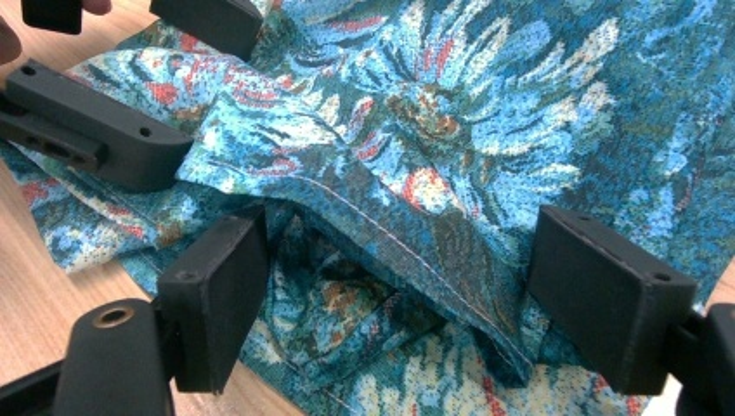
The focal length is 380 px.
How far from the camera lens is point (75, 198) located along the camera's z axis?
0.379 ft

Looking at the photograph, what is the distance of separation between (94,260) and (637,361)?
13.5 cm

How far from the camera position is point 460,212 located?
0.295 feet

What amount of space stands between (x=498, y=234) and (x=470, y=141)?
3.5 cm

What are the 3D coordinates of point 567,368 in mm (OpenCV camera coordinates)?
(43, 34, 79)

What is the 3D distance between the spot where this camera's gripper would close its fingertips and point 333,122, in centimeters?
3.8

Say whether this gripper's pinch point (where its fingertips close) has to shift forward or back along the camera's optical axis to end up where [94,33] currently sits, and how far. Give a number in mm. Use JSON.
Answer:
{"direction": "forward", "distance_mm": 78}

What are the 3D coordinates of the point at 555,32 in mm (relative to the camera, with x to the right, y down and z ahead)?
(57, -53, 113)

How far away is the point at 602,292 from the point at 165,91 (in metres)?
0.12

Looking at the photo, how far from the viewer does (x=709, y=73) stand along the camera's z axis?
0.314 ft

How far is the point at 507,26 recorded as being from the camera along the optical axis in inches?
4.79

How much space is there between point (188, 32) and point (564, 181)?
0.15 metres

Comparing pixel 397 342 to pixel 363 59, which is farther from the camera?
pixel 363 59

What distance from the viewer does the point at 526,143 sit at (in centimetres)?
10.7

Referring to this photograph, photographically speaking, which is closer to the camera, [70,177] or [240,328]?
[240,328]

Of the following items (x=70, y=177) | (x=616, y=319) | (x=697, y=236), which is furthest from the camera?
(x=70, y=177)

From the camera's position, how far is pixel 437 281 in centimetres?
7.1

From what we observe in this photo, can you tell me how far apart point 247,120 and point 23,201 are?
110 millimetres

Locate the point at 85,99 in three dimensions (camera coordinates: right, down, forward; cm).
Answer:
(-6.9, -2.7, 9.2)

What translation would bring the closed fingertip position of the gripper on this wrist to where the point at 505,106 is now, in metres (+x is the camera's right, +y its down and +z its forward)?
(0.033, -0.037, 0.001)

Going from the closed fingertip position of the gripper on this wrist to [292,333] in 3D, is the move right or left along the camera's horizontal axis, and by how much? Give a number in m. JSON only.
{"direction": "left", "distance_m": 0.027}

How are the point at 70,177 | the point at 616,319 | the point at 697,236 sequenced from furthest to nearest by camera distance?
the point at 70,177, the point at 697,236, the point at 616,319

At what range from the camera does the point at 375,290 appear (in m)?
0.09

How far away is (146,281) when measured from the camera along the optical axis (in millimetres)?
104

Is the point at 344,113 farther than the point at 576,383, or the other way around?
the point at 344,113

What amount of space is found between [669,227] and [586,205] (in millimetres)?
18

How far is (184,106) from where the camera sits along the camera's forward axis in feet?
0.37
